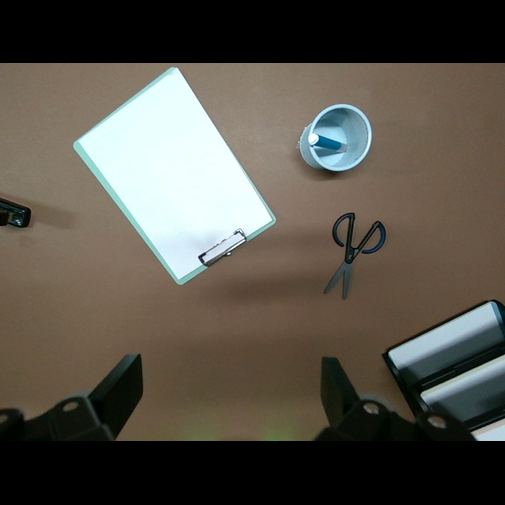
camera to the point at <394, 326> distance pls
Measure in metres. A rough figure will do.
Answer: Around 0.60 m
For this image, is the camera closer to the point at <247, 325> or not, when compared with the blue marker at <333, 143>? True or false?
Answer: False
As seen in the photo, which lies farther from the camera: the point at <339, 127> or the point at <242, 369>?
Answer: The point at <242, 369>
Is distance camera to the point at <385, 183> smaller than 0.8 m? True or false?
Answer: True
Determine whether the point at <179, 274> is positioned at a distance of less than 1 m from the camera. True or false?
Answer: True
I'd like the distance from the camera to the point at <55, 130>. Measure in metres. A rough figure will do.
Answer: Around 0.52 m
